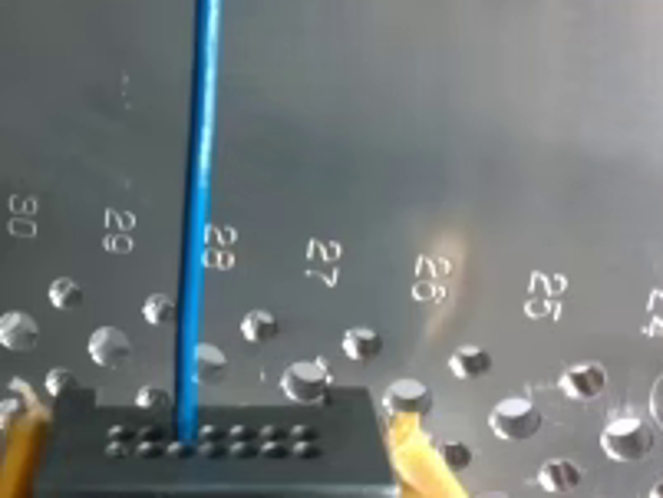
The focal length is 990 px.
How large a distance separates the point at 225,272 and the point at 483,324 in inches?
1.92

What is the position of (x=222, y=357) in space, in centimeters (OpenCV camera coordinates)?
(-2.1, 2.1, 19.5)

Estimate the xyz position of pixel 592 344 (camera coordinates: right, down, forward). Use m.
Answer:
(0.046, 0.017, 0.187)

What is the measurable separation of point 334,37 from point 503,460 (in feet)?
0.28

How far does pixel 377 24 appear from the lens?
174mm

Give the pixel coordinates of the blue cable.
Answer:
(209, 163)

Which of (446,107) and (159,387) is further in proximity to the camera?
(159,387)

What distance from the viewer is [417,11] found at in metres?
0.17

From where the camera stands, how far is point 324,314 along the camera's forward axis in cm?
19.0

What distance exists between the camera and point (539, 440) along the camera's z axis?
0.19 meters

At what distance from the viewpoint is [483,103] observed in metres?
0.18

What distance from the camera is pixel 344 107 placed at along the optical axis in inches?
7.04

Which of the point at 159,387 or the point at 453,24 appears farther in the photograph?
the point at 159,387

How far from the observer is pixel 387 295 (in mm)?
188

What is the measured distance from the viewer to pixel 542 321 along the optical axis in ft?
0.61

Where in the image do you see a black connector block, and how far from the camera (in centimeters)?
(219,463), 10.1 centimeters

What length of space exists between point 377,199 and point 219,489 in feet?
0.30

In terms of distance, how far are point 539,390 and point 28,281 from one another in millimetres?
101
